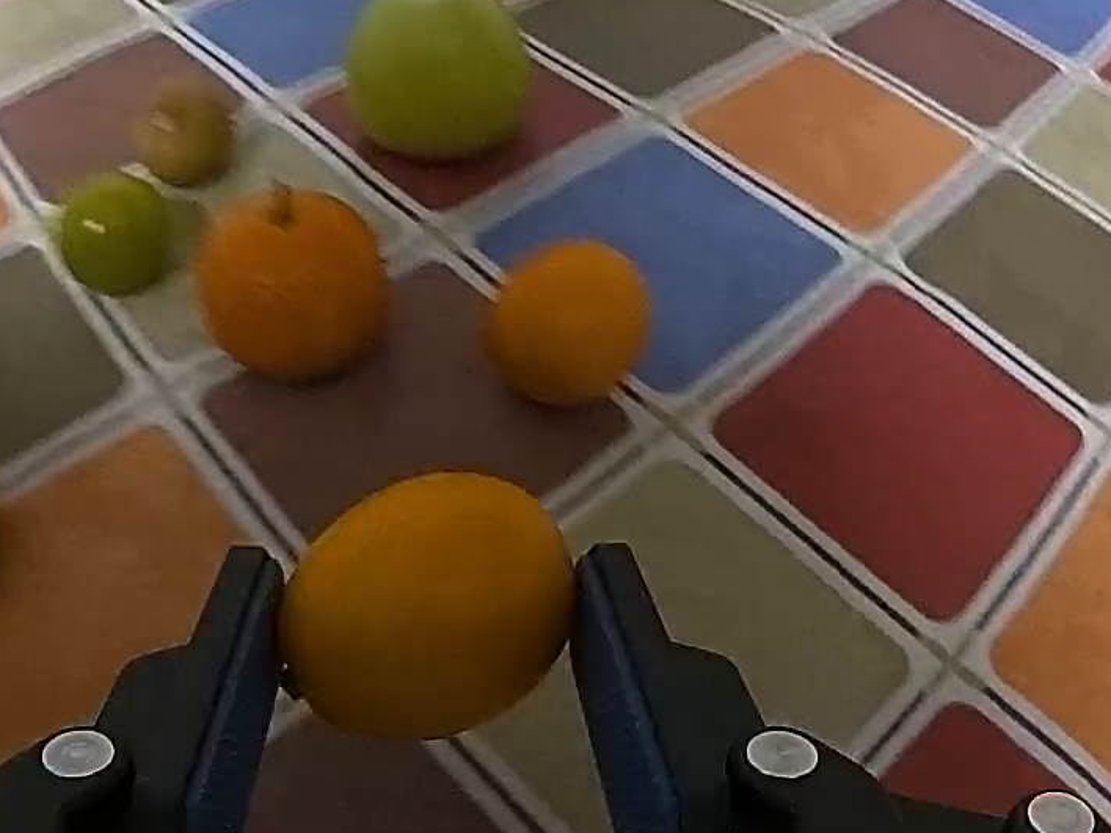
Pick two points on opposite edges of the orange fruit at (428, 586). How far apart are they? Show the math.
True size: about 3.4 cm
Opposite edges: (418, 740), (437, 469)
Size in the image = sqrt((437 - 418)^2 + (740 - 469)^2) = 272 px
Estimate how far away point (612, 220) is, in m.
0.24
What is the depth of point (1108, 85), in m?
0.28
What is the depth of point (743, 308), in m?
0.22
